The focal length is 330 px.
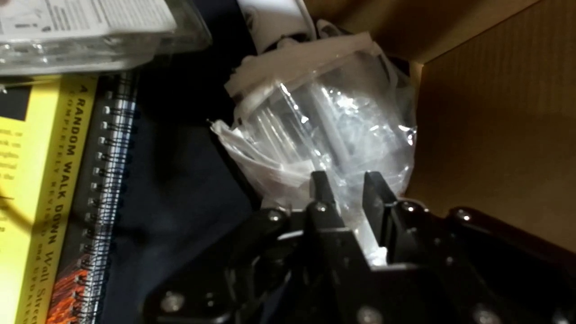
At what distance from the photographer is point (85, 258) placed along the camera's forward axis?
0.181m

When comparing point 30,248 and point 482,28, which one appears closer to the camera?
point 30,248

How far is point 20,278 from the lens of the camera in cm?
15.2

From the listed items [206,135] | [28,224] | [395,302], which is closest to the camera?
[395,302]

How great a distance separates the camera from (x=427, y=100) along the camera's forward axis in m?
0.286

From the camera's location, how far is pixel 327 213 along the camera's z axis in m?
0.123

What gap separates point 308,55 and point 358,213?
0.097 metres

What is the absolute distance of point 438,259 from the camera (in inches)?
3.60

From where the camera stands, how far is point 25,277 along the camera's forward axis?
154mm

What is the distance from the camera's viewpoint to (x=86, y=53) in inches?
5.57

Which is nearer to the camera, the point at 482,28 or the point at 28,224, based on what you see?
the point at 28,224

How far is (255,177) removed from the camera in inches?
7.77

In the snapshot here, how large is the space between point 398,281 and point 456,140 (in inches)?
7.21

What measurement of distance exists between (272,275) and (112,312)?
122mm

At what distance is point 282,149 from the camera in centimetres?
19.0

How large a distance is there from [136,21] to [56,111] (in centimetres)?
5.7

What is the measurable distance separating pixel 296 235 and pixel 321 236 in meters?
0.021

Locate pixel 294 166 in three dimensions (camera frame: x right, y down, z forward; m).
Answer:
(0.003, 0.002, 0.190)

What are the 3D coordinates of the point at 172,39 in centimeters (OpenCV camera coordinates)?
(-5.5, -5.8, 15.5)

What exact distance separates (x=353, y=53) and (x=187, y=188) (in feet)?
0.419

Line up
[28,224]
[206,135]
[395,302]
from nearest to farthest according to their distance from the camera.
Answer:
[395,302]
[28,224]
[206,135]

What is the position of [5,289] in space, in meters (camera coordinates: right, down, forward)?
(-0.130, 0.058, 0.151)
